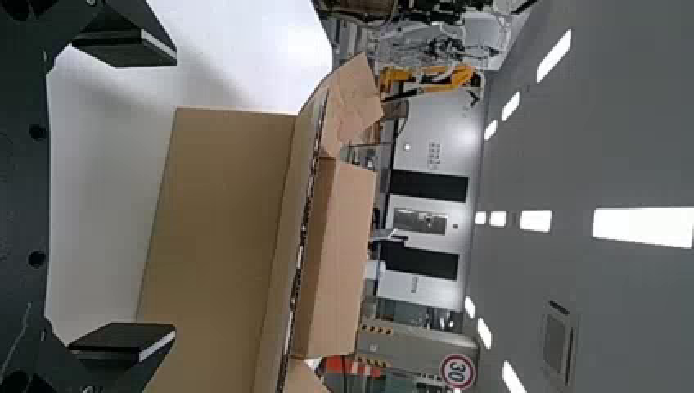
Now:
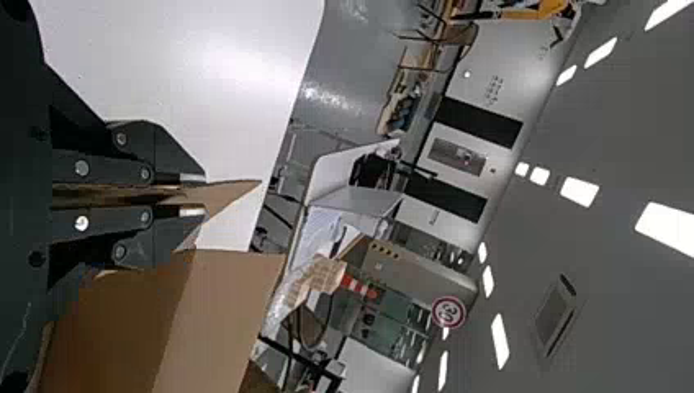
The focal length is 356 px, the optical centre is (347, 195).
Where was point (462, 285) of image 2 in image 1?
[461, 345]
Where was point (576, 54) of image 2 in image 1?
[493, 110]
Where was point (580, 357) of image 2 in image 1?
[595, 373]
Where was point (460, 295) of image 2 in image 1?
[463, 353]
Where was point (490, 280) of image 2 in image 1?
[486, 332]
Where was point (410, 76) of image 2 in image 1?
[360, 153]
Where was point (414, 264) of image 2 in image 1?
[408, 335]
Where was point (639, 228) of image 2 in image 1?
[595, 234]
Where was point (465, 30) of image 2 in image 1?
[398, 105]
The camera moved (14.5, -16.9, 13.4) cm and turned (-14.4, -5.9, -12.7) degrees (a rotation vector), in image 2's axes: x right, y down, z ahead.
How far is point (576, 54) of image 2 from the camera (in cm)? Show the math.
Same point in image 1: (493, 110)
Lens distortion: small
With the camera's turn undone = (493, 110) rotated by (14.4, 5.9, 12.7) degrees = (582, 46)
Disparity in y = 46 - 54 = -8 px, too small to triangulate
Depth by eye ≈ 835.4 cm
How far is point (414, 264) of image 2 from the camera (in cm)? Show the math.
Same point in image 1: (408, 335)
Lens distortion: small
With the camera's turn undone = (408, 335) rotated by (14.4, 5.9, 12.7) degrees = (420, 255)
Disparity in y = 255 - 264 = -9 px, too small to triangulate
Depth by eye ≈ 830.3 cm
